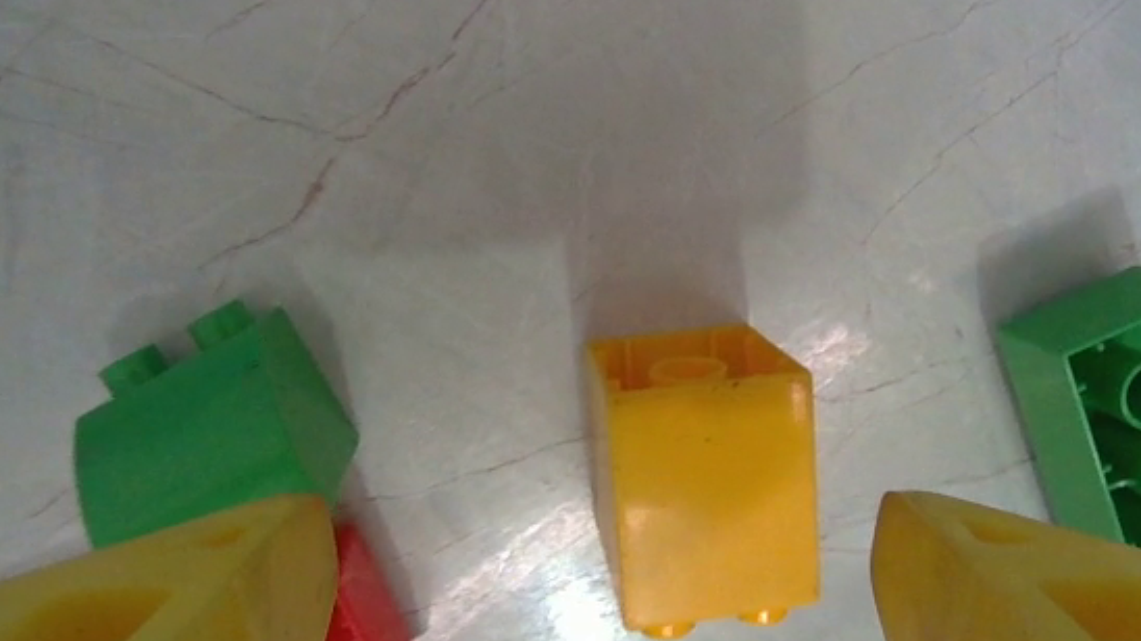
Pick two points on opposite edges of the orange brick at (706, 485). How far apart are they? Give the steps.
Real size: about 4.7 cm
Edge pixels: (696, 329), (715, 620)
Size in the image = sqrt((715 - 696)^2 + (620 - 329)^2) = 292 px
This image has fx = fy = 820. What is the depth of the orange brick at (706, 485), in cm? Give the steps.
Depth = focal length * real size / size in the image = 820 * 4.7 / 292 = 13.2 cm
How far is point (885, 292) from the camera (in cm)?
15.7
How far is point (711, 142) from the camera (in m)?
0.149
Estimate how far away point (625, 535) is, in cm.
12.2
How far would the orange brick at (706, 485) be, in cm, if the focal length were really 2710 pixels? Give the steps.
Depth = focal length * real size / size in the image = 2710 * 4.7 / 292 = 43.6 cm
